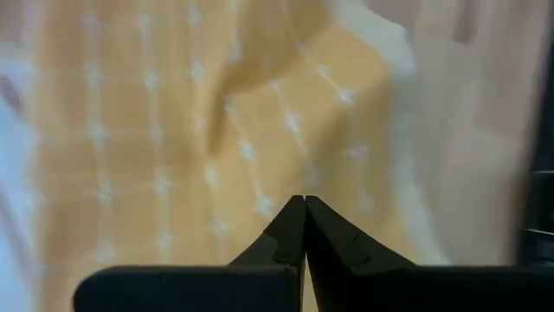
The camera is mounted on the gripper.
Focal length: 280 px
### what is distance of the surface at [479, 178] to the camera
Reply in plain English.
It's 203 mm away.

### In this picture, how far from the camera is the surface at [256, 254]? Reply in plain English.
It's 62 mm away.

### Determine the distance from the surface at [471, 175] to the surface at [81, 200]. Reply in plain English.
They're about 265 mm apart.

### What's the camera's distance to the surface at [86, 40]? Reply in plain English.
Roughly 184 mm.

### Say the depth of the surface at [68, 73]. Reply in plain English.
Close to 180 mm.

### How far back from the lens is the surface at [81, 200]? Reply in plain English.
Approximately 173 mm.

### Along the viewing direction, how far away is the surface at [54, 168]? Reply in plain English.
I'd say 172 mm.

### What's the depth of the surface at [471, 175] in this frame? Reply in plain English.
It's roughly 203 mm from the lens.

